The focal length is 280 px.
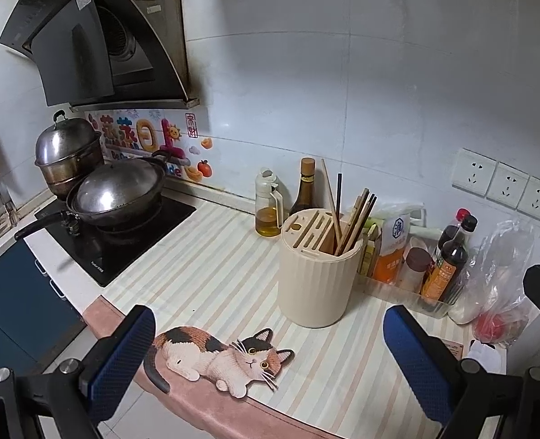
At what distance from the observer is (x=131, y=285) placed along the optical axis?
63.3 cm

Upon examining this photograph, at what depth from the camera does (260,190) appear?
702mm

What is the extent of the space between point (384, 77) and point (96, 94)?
2.314 feet

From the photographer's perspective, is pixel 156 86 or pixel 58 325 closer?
pixel 156 86

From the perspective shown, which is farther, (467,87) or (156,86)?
(156,86)

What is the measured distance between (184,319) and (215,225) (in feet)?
1.102

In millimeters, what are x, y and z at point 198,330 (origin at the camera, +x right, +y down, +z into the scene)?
(-152, 236, 539)

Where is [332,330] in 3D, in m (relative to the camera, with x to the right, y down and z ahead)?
(0.131, 0.232, 0.534)

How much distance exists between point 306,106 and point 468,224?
1.408 ft

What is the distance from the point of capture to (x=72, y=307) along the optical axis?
1.914ft

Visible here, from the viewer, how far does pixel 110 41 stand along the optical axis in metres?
0.567

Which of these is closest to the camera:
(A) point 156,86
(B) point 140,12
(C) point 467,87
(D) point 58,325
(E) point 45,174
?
(C) point 467,87

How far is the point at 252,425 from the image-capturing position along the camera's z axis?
37.9cm

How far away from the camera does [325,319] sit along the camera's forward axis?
1.709 ft

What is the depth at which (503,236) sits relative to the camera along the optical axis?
39.2cm

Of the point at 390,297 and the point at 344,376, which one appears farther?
the point at 390,297

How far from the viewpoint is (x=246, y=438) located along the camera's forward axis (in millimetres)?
358

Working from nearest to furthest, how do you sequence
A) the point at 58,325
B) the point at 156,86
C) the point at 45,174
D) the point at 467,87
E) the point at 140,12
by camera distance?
the point at 467,87, the point at 140,12, the point at 156,86, the point at 45,174, the point at 58,325

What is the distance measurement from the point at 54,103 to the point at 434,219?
1.315 metres

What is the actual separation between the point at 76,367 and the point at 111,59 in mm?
913

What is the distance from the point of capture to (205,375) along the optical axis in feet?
1.502

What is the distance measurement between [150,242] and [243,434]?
58.5 centimetres

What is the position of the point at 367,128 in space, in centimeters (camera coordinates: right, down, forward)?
(21.3, -19.9, 55.5)
